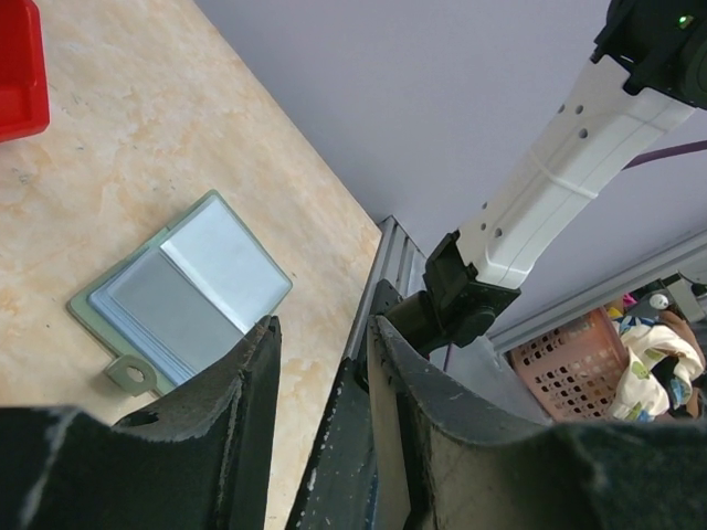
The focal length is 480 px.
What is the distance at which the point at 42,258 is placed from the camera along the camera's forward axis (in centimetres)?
25.7

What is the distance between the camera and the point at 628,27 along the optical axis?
1.095ft

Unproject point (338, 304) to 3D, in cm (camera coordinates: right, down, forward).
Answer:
(-1.7, 4.2, 50.9)

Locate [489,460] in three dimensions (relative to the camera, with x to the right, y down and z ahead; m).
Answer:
(0.013, 0.018, 0.045)

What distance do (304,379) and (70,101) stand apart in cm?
28.1

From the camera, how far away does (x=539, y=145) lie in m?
0.39

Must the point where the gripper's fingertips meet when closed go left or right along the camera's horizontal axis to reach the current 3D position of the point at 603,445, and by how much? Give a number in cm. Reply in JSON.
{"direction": "right", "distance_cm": 2.7}

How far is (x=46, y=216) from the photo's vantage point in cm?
27.4

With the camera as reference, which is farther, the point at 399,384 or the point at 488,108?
the point at 488,108

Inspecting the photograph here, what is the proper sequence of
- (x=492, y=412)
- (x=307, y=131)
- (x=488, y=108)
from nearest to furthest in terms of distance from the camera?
(x=492, y=412), (x=488, y=108), (x=307, y=131)

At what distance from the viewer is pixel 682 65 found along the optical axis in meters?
0.30

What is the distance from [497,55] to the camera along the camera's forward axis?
67.3cm

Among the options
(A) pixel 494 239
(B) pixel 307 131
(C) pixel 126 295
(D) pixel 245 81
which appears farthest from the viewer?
(B) pixel 307 131

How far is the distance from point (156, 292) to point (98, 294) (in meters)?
0.04

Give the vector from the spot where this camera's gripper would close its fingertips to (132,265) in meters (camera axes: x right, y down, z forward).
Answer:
(-0.130, -0.019, 0.143)

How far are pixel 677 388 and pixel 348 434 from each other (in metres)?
0.69

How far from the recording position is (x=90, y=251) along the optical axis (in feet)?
0.94

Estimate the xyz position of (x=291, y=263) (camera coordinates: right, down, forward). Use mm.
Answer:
(-63, -2, 472)

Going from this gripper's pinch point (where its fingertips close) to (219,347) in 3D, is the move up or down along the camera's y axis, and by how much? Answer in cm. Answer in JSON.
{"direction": "down", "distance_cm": 3.6}

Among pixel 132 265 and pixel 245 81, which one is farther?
pixel 245 81

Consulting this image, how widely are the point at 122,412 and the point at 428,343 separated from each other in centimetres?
32.6

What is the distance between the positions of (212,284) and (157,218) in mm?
68

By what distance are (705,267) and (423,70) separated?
0.64 m

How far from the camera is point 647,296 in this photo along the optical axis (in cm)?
89.4

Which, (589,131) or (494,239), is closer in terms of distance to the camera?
(589,131)

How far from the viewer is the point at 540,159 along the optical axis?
0.39m

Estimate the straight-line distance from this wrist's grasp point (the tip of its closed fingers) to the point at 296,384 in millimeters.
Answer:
246
